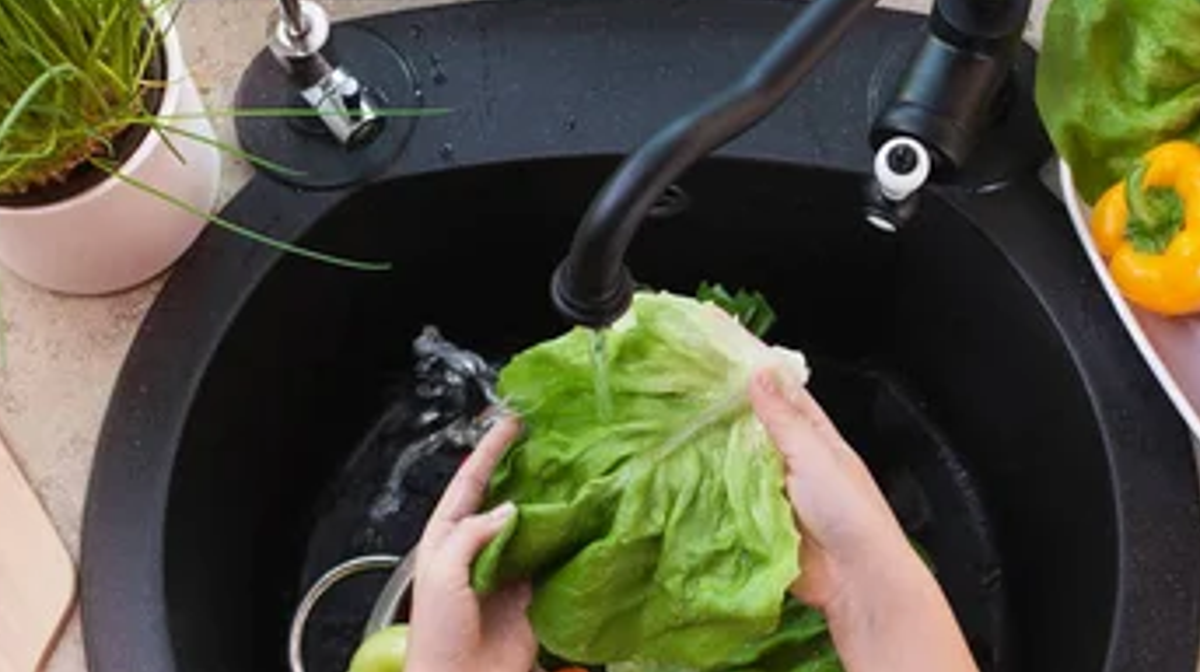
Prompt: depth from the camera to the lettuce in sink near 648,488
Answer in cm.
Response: 109

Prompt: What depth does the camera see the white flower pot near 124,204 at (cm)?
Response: 112

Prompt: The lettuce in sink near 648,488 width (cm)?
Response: 16

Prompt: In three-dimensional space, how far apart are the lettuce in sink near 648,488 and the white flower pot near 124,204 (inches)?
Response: 11

